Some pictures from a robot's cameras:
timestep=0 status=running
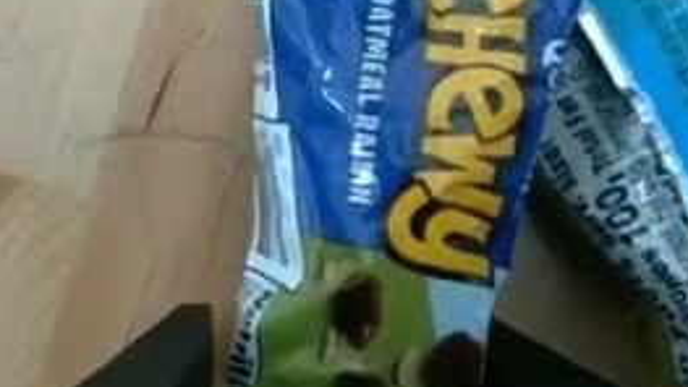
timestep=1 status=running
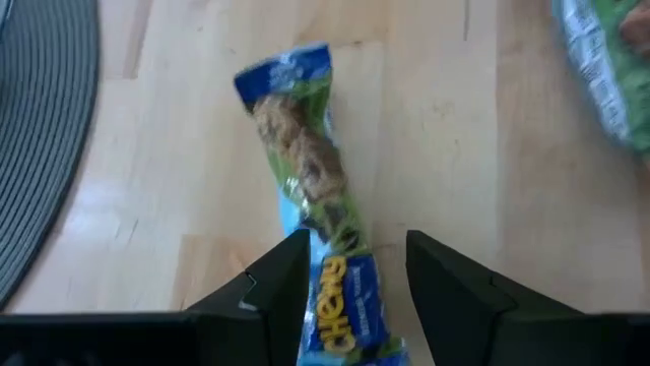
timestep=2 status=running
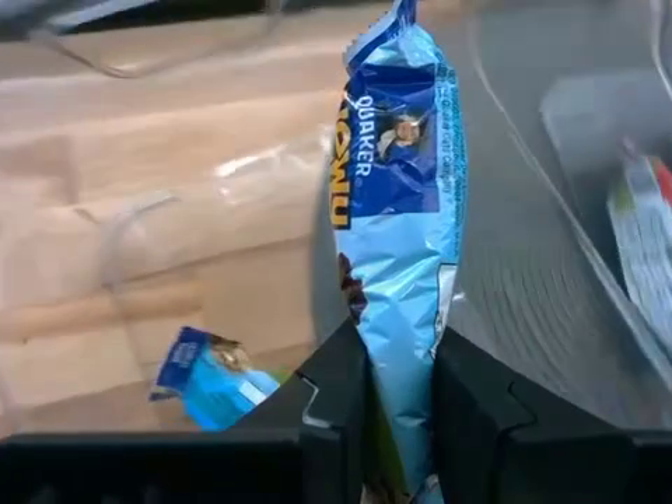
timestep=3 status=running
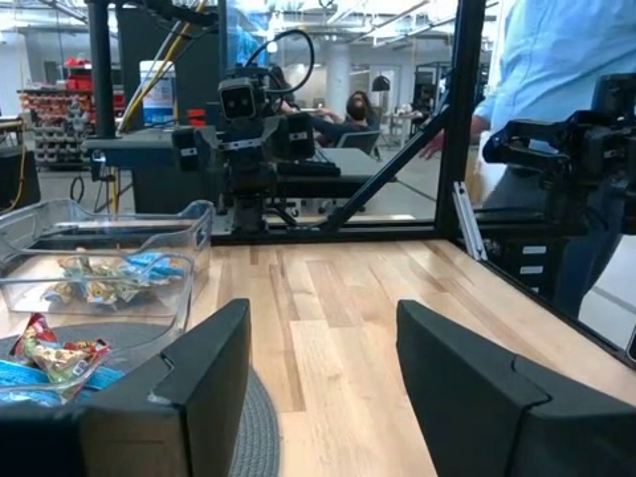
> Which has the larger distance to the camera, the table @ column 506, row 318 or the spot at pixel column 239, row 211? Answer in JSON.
{"result": "spot at pixel column 239, row 211"}
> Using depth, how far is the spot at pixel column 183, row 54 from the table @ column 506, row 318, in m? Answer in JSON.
{"result_m": 1.277}
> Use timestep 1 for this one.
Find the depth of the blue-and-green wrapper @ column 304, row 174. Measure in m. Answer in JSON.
{"result_m": 0.124}
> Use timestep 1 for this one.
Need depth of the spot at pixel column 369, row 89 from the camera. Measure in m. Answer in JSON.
{"result_m": 0.148}
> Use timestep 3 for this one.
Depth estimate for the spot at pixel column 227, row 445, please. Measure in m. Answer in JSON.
{"result_m": 0.080}
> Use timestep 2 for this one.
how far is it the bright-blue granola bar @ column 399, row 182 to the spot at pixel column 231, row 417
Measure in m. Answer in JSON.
{"result_m": 0.125}
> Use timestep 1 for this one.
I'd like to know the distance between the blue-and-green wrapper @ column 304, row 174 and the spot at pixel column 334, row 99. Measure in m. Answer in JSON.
{"result_m": 0.047}
